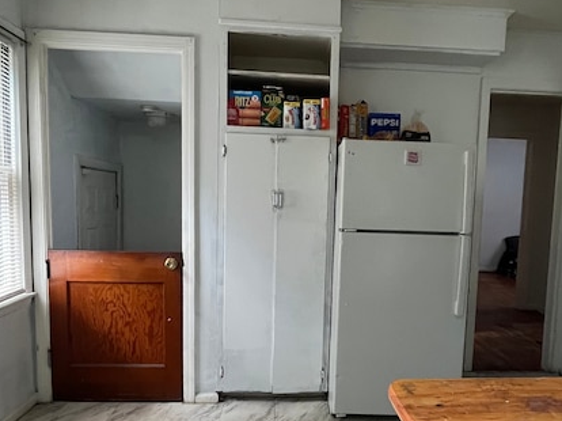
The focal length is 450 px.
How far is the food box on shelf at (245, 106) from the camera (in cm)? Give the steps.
Endpoints: (245, 90), (245, 126)
Real size ≈ 20.5 cm
Size in pixels = 126 - 90 = 36 px
Distance from the camera = focal length · real size / size in pixels = 450 · 20.5 / 36 = 256.2 cm
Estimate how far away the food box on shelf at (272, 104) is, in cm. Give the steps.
Endpoints: (273, 85), (273, 127)
Real size ≈ 24.3 cm
Size in pixels = 127 - 85 = 42 px
Distance from the camera = focal length · real size / size in pixels = 450 · 24.3 / 42 = 260.4 cm
